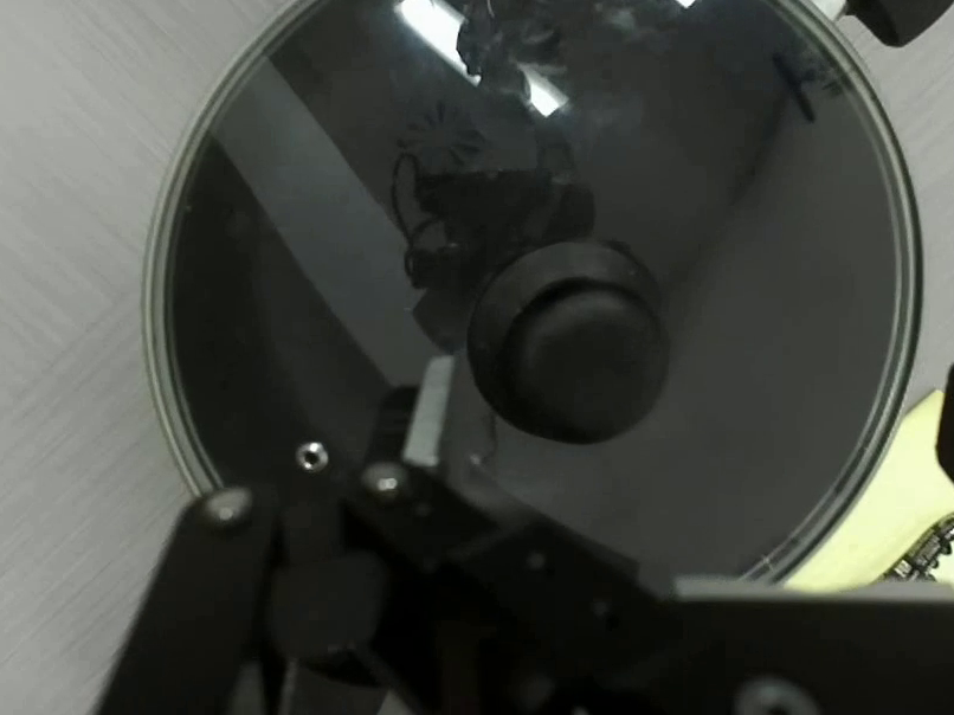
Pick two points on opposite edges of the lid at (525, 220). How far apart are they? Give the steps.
True size ~ 23.4 cm
Endpoints: (179, 161), (918, 287)
Size in the image = sqrt((918 - 179)**2 + (287 - 161)**2) = 750 px
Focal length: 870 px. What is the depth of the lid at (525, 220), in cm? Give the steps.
Depth = focal length * true size / size in the image = 870 * 23.4 / 750 = 27.1 cm
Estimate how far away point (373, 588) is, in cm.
11.3
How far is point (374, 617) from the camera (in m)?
0.11
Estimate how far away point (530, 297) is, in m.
0.22
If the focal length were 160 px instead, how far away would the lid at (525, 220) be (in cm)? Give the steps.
Depth = focal length * true size / size in the image = 160 * 23.4 / 750 = 5.0 cm
